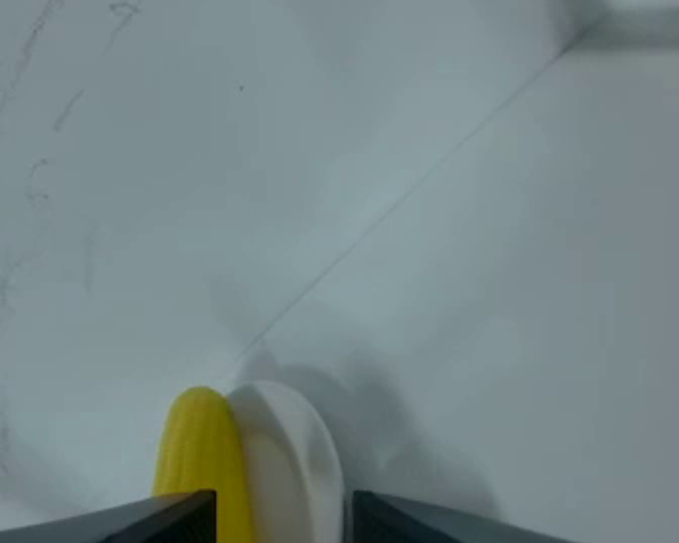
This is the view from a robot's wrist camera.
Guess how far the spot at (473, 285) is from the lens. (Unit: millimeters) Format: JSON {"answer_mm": 134}
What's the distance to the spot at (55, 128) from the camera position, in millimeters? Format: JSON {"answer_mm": 110}
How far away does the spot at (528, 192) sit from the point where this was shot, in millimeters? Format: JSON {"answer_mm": 142}
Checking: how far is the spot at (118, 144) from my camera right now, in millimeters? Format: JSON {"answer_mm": 127}
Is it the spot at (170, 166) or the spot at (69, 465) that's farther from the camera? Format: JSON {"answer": "spot at (69, 465)"}
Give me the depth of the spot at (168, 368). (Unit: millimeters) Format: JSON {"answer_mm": 199}
